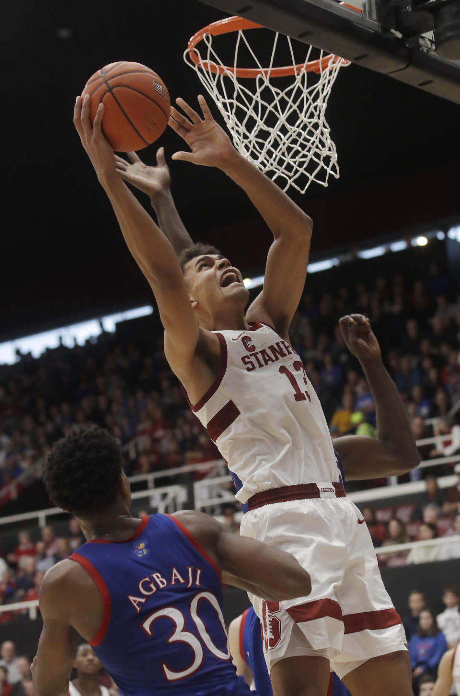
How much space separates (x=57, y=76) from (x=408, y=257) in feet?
20.3

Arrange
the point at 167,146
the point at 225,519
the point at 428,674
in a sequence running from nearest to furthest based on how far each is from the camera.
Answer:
the point at 428,674, the point at 225,519, the point at 167,146

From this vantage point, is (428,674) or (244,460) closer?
(244,460)

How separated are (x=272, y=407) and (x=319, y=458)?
0.24 meters

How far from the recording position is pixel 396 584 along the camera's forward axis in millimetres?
7422

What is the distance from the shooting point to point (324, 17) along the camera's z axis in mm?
2939

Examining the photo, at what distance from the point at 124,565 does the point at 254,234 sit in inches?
481

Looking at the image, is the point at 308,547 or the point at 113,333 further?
the point at 113,333

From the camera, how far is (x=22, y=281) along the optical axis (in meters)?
16.1

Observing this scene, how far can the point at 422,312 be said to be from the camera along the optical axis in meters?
12.3

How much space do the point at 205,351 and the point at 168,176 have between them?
0.90 meters

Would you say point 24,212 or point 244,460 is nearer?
point 244,460

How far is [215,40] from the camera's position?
7.70m

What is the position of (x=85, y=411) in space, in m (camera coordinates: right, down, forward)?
(-2.52, 1.11, 14.45)

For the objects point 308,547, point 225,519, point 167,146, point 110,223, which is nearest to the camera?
point 308,547

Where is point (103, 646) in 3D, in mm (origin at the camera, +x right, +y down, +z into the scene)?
(-313, 741, 2059)

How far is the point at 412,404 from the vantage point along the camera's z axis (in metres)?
10.4

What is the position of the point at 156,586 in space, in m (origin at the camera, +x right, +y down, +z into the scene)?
(-0.19, 0.60, 2.10)

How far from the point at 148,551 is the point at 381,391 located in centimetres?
161

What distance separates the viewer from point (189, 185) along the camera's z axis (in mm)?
12117

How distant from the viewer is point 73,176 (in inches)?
473

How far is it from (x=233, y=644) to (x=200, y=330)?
2028 mm

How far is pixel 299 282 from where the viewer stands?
331 cm
